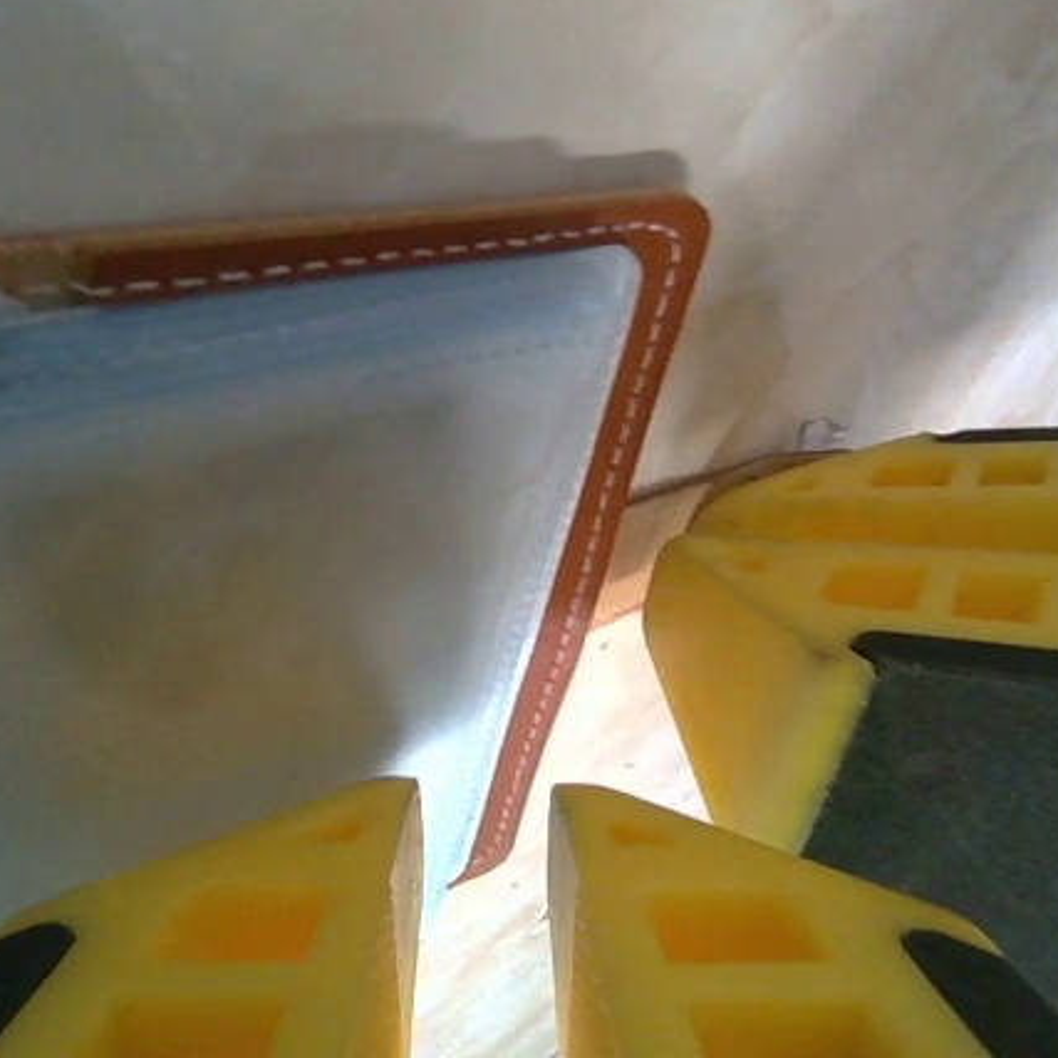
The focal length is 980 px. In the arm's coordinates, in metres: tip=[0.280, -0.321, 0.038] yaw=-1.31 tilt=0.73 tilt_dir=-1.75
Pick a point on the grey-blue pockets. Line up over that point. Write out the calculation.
Grey-blue pockets: pixel (174, 588)
Where the gripper would land: (411, 739)
Gap right in the picture ≈ -0.018 m
Gap up in the picture ≈ 0.036 m
Picture right, in the arm's axes = (cos(yaw), sin(yaw)) = (cos(-1.31), sin(-1.31)) = (0.258, -0.966)
Picture up, in the arm's axes = (-sin(yaw), cos(yaw)) = (0.966, 0.258)
Move = gap right * picture right + gap up * picture up = -0.018 * (0.258, -0.966) + 0.036 * (0.966, 0.258) = (0.030, 0.027) m
Target = tip + move = (0.280, -0.321) + (0.030, 0.027) = (0.310, -0.294) m
Length of the move = sqrt(0.030^2 + 0.027^2) = 0.040 m
Lined up before the move (within 0.02 m)? 0.040 >= 0.02, so no
